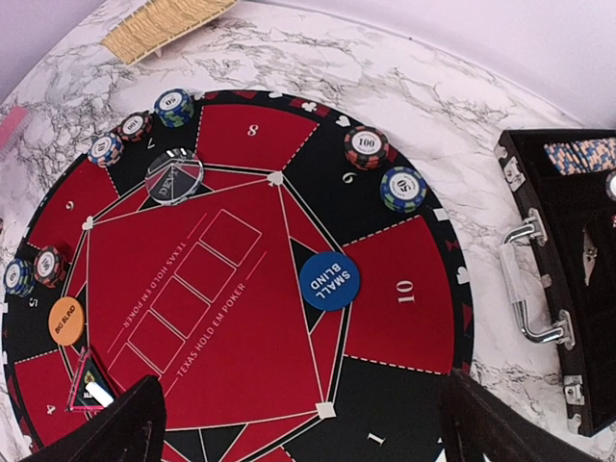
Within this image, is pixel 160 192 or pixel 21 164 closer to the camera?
pixel 160 192

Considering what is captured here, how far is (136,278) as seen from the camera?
275mm

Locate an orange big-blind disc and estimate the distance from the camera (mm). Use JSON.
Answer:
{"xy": [65, 320], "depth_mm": 258}

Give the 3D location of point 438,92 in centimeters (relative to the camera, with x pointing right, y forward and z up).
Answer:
(16.0, 34.1, 15.7)

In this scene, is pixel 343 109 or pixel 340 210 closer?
pixel 340 210

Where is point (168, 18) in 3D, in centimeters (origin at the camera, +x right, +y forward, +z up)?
(-21.0, 43.0, 33.5)

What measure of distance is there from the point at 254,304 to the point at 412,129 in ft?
0.760

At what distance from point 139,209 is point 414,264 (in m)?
0.262

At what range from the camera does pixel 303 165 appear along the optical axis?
308 mm

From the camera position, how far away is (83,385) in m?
0.233

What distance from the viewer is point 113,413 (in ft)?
0.219

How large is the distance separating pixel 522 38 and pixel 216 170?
399 millimetres

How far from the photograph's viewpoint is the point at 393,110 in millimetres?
332

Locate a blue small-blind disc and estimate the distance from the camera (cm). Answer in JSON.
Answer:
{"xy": [329, 279], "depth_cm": 26.1}

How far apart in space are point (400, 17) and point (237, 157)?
0.302 metres

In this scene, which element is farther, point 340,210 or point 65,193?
point 65,193

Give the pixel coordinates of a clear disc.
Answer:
(174, 175)

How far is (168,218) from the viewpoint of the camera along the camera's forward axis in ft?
0.972

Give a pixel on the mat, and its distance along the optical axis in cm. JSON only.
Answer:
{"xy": [241, 317], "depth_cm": 25.7}

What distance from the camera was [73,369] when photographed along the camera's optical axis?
0.244 meters

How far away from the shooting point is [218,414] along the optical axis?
0.227 m
